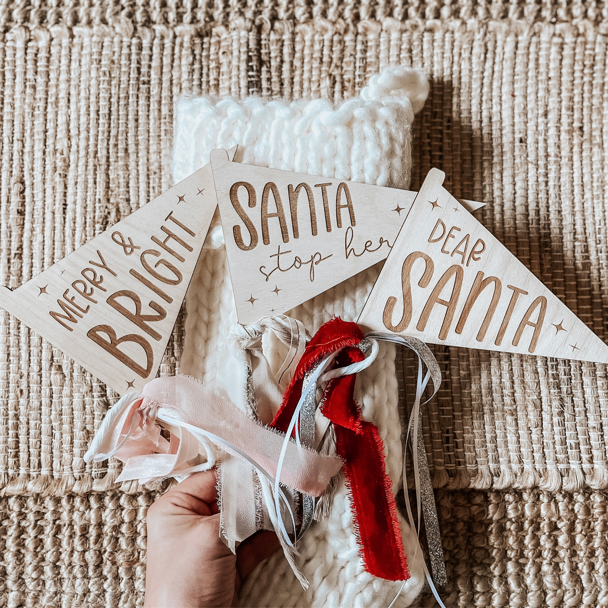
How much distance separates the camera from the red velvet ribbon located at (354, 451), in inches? Approximately 21.8 inches.
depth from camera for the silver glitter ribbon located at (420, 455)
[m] Approximately 0.579 meters.
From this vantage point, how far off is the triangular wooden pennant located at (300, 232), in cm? Approximately 57.5 centimeters.
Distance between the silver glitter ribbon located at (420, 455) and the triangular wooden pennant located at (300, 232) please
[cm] Approximately 18.2 centimeters.
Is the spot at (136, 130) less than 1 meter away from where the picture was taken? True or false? True.
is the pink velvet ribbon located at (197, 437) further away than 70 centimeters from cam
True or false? False.
